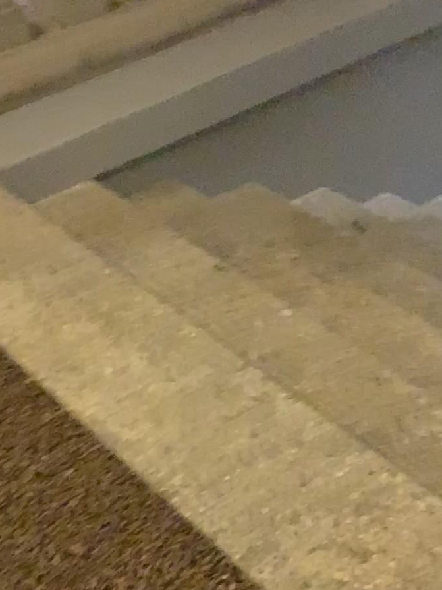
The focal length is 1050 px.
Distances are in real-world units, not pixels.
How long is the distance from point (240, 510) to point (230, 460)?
0.13m

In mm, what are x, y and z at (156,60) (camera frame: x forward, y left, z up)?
(3404, 207, 741)

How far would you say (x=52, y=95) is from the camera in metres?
3.25

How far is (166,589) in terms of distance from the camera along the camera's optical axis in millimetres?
1669

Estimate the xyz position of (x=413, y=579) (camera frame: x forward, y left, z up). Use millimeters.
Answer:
(1657, -309, -455)

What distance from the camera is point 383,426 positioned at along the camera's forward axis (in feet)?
7.10

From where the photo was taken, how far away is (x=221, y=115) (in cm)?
340

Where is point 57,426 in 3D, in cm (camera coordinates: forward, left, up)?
(201, 32, -25)

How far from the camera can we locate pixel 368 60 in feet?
12.5

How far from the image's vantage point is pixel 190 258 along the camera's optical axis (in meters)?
2.79

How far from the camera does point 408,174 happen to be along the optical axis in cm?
421

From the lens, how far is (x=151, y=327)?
2239mm

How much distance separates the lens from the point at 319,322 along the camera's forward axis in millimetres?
2594
